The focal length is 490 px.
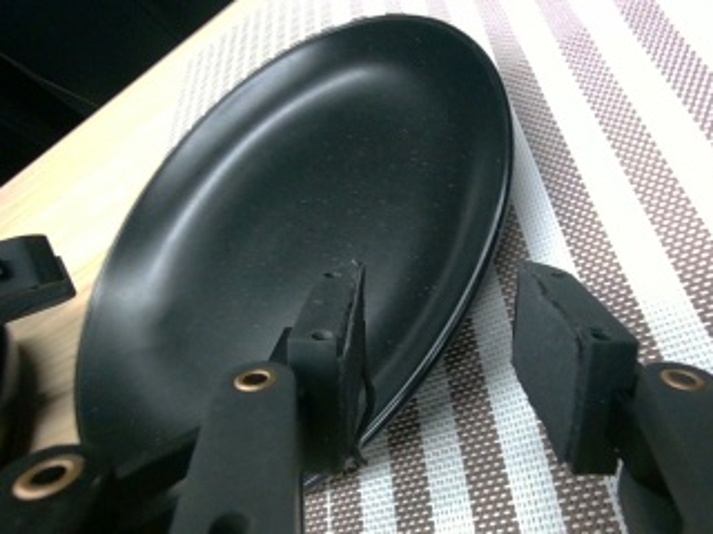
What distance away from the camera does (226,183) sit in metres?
0.260

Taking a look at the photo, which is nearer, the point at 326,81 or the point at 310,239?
the point at 310,239

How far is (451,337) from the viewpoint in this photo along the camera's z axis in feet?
0.325

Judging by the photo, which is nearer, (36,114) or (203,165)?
(203,165)

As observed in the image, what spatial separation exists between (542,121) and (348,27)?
0.357ft

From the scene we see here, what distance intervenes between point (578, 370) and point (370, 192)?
135 mm

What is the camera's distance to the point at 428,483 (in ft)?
0.435

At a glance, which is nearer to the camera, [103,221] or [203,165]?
[203,165]

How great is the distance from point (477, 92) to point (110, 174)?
0.339 meters

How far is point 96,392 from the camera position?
20.8 cm

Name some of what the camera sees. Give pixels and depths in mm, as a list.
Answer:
- plate (295, 190): 226 mm
- mat (707, 167): 124 mm

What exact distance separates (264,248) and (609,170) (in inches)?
5.67

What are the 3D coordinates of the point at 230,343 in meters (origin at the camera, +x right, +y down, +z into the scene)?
(-0.052, 0.032, 0.206)

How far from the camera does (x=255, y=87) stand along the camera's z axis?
25.6 centimetres

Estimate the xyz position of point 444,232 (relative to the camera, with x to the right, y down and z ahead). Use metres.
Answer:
(0.029, -0.011, 0.158)

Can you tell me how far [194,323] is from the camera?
224 mm

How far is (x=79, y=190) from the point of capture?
16.92 inches

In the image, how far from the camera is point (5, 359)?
0.283m
